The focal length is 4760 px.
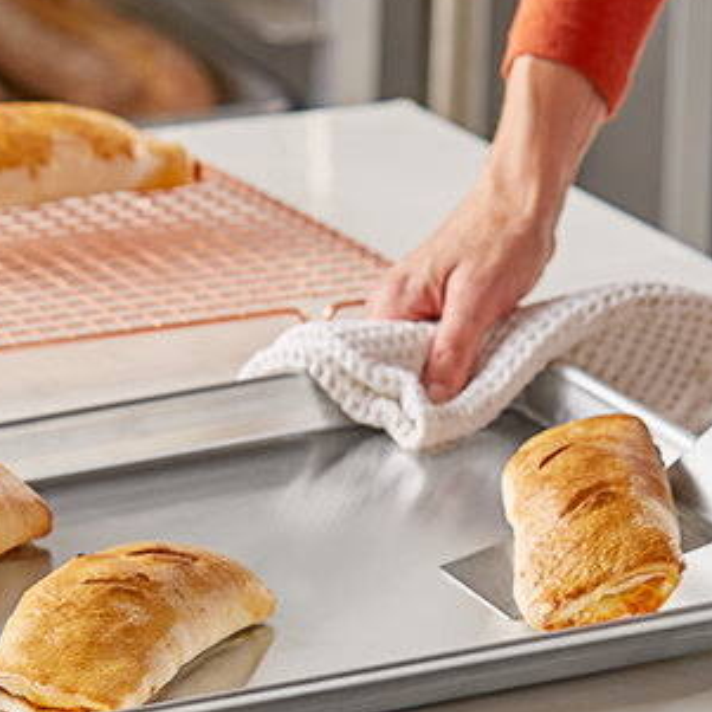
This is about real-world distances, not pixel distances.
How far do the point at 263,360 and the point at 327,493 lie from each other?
0.17 m

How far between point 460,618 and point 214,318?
57 cm

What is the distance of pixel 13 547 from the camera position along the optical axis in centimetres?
185

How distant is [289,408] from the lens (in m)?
2.11

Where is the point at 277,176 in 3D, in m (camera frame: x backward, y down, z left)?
(-2.78, -0.10, 0.05)

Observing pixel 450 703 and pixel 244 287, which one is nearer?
pixel 450 703

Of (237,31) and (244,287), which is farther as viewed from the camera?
(237,31)

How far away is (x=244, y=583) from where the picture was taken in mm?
1709

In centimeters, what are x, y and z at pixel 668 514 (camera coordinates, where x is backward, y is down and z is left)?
(-180, 6, -12)

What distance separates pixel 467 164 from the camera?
2853 millimetres

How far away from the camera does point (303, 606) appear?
1762mm

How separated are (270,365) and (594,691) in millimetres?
451

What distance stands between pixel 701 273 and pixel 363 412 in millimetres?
523

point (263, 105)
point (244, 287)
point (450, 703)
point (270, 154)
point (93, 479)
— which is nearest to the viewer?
point (450, 703)

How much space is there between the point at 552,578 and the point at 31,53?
9.99 ft

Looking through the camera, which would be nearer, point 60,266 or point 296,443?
point 296,443

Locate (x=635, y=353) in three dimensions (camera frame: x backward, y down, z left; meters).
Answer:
(-2.17, 0.00, -0.13)

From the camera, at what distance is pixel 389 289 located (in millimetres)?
2245

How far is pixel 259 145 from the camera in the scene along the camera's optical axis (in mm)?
2885

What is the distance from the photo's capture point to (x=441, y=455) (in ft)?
6.76

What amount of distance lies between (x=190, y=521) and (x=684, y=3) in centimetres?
325

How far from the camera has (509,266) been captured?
2236 millimetres

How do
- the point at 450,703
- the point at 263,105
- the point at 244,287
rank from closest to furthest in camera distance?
the point at 450,703, the point at 244,287, the point at 263,105
